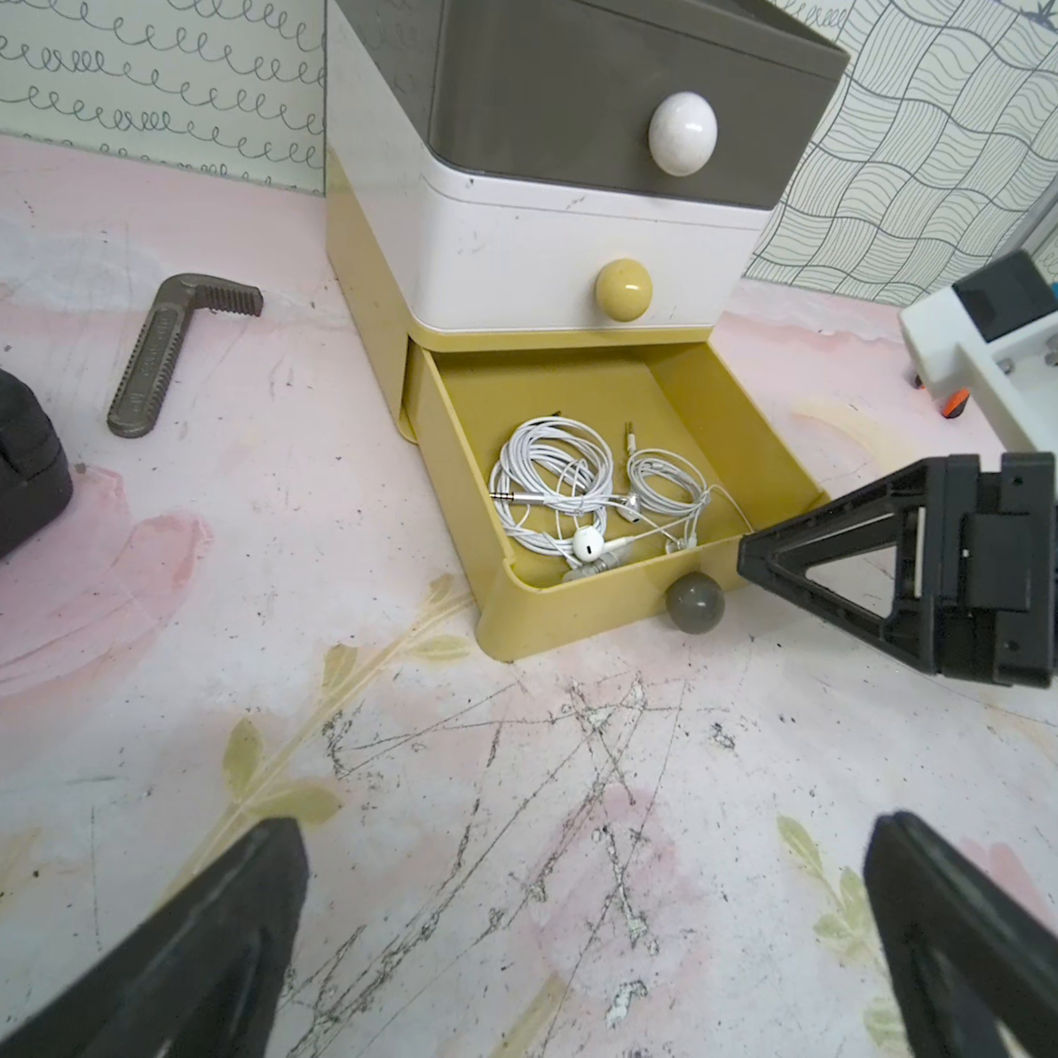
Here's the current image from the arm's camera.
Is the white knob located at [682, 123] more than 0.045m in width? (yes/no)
No
